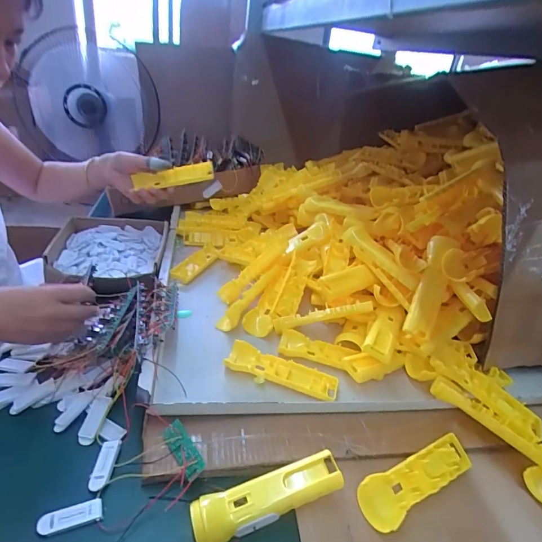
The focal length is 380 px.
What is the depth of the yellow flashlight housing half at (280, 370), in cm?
53.6
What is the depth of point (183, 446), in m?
0.431
